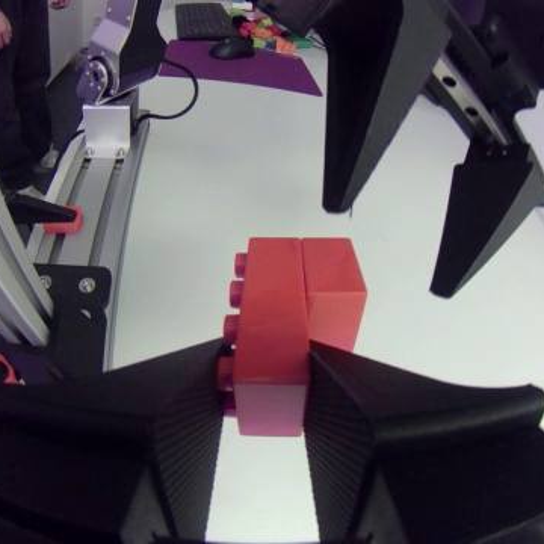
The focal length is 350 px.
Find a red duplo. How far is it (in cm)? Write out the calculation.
Pixel: (312, 302)
Opposite edges: (307, 296), (365, 291)
Span in the image = √((365 − 307)² + (296 − 291)²) = 58 px
Real span ≈ 2.2 cm
Distance = focal length × real span / span in the image = 350 × 2.2 / 58 = 13.3 cm
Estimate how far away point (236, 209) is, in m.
0.407
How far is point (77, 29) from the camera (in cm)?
179.0
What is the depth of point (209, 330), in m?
0.305
